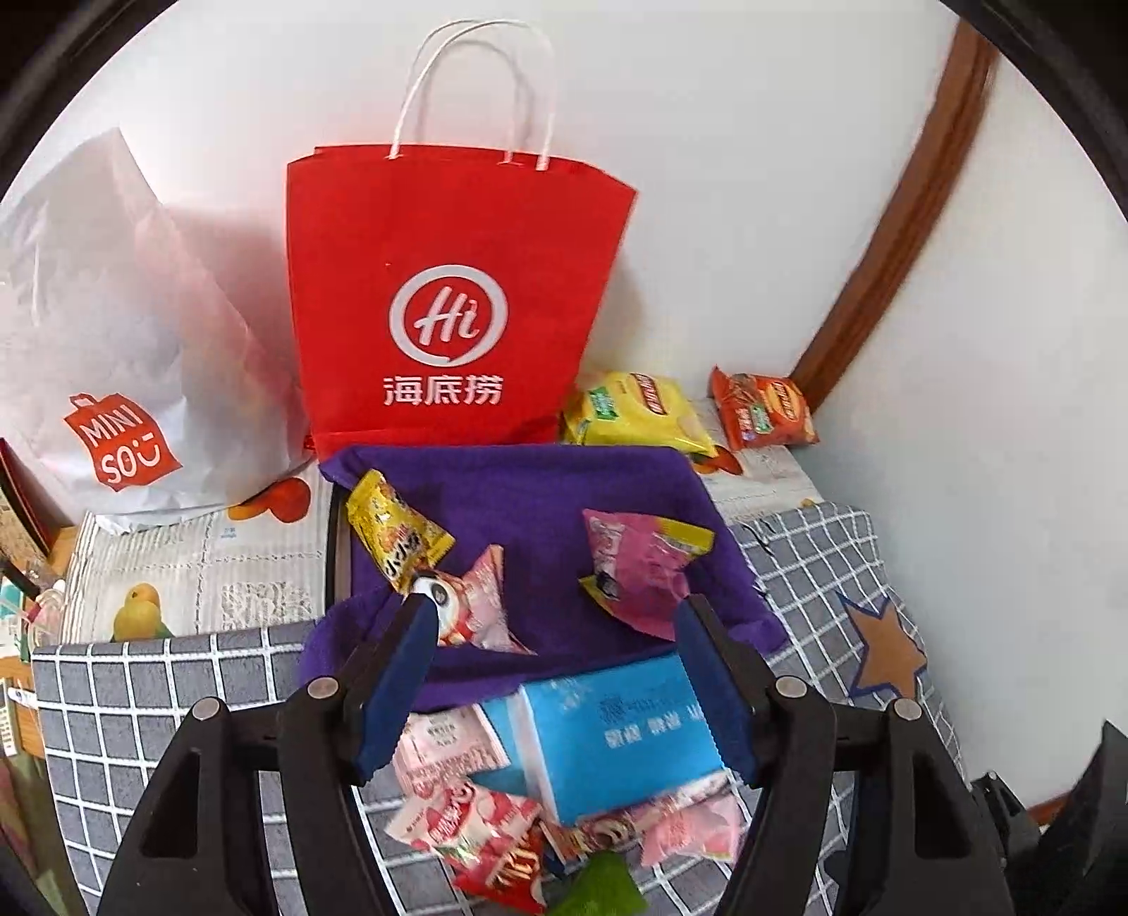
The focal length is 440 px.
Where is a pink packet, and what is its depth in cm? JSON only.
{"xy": [642, 564], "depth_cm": 30.1}
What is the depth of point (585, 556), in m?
0.36
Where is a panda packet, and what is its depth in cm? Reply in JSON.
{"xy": [479, 599], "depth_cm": 26.4}
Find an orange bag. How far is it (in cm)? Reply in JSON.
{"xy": [763, 409], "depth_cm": 54.6}
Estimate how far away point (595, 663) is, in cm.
27.0
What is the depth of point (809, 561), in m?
0.43
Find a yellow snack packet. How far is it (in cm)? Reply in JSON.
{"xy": [393, 527], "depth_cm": 28.8}
